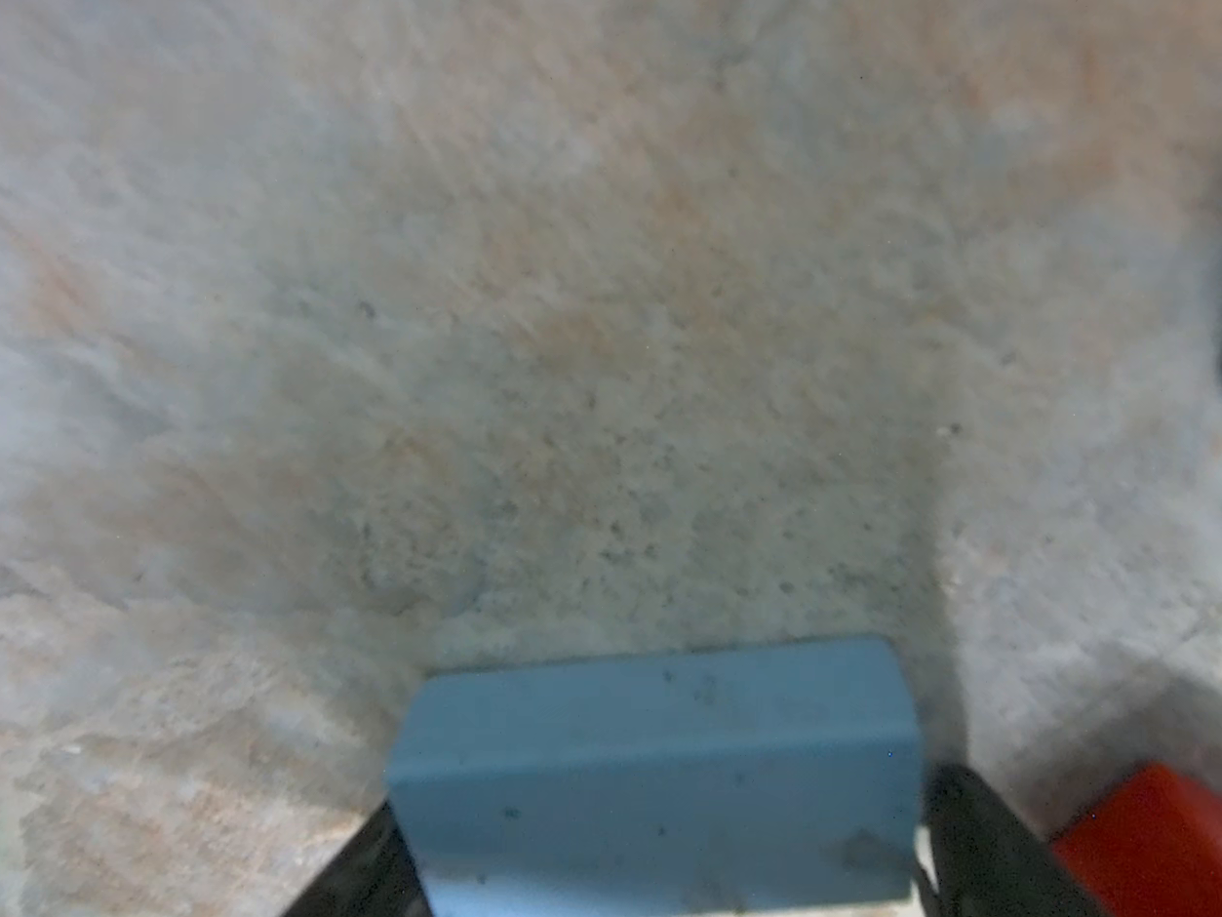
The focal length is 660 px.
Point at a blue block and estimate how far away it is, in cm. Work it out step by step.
Pixel: (638, 787)
Endpoints: (394, 810), (922, 764)
Apparent size = √((922 − 394)² + (810 − 764)²) = 530 px
Real size ≈ 6.0 cm
Distance from the camera = focal length × real size ÷ apparent size = 660 × 6.0 ÷ 530 = 7.5 cm
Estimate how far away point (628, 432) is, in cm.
7.3
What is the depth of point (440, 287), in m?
0.067
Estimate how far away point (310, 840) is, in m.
0.100
